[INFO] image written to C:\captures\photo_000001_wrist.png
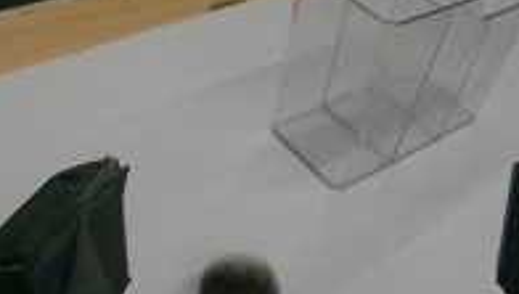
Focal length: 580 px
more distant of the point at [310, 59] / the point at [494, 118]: the point at [494, 118]
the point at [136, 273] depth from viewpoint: 25.2 cm
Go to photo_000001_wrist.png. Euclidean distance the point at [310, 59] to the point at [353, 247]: 9.4 cm
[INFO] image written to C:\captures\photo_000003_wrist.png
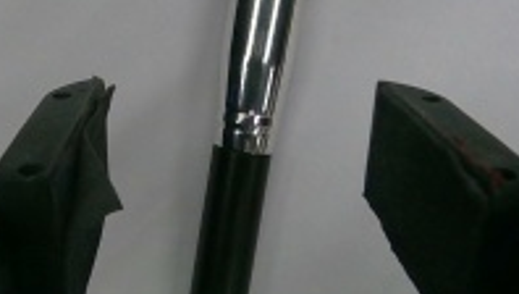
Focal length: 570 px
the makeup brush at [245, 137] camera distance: 15.7 cm
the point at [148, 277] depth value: 17.5 cm
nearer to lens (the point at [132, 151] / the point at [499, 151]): the point at [499, 151]
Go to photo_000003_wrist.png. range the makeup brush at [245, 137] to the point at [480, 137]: 7.9 cm
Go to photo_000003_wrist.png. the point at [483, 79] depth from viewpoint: 17.5 cm
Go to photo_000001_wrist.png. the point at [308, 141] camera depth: 31.1 cm
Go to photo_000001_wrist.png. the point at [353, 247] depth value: 27.9 cm
